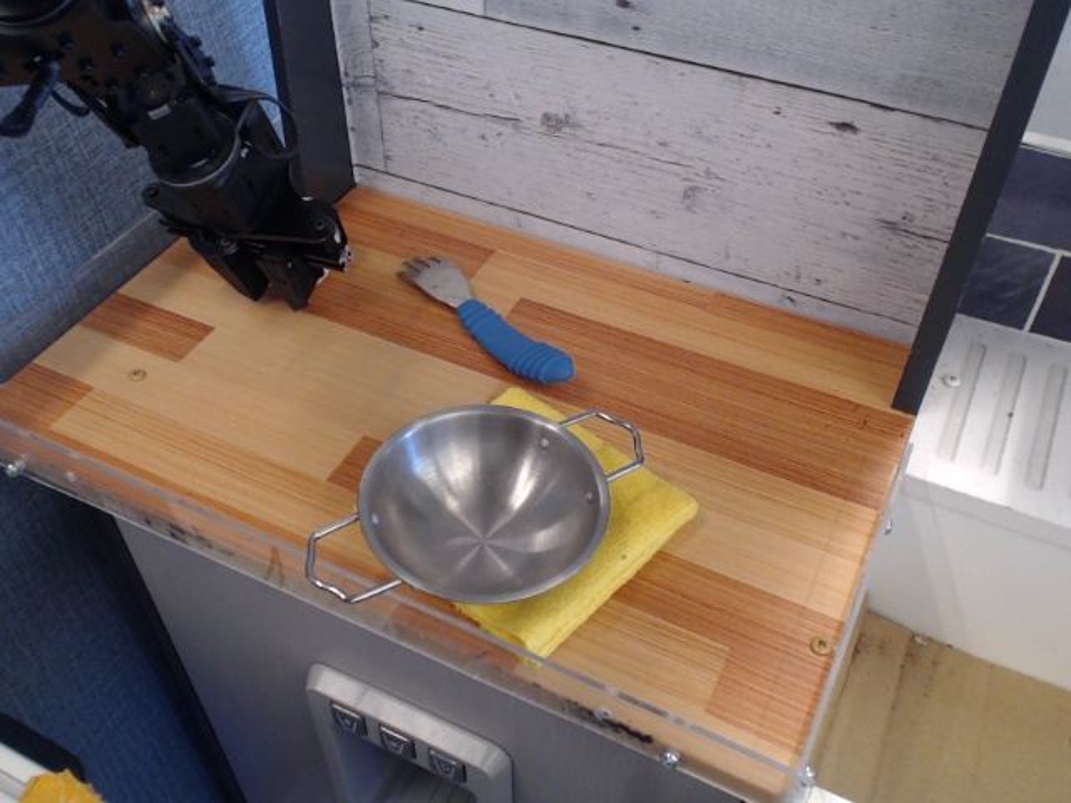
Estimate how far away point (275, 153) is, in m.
0.471
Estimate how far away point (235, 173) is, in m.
0.445
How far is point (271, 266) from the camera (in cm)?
48.5
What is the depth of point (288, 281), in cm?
49.5
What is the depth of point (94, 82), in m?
0.373
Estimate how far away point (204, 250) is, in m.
0.493
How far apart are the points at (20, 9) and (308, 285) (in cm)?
23.5
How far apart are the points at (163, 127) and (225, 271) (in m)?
0.112
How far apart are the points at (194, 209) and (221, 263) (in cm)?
4.2
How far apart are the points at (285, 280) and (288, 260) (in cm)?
1.8
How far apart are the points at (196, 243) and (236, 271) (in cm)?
2.8
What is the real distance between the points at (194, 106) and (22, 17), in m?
0.104
